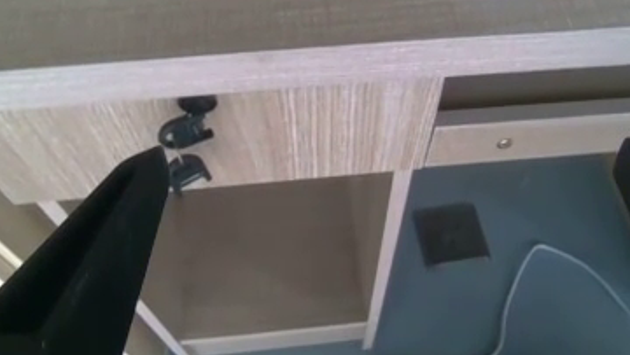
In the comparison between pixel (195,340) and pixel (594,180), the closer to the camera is pixel (195,340).
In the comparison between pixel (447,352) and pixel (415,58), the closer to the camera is pixel (415,58).
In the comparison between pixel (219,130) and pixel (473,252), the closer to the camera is pixel (219,130).
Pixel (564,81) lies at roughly 16.1 inches from the camera.
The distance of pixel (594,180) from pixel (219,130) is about 38.0 inches.
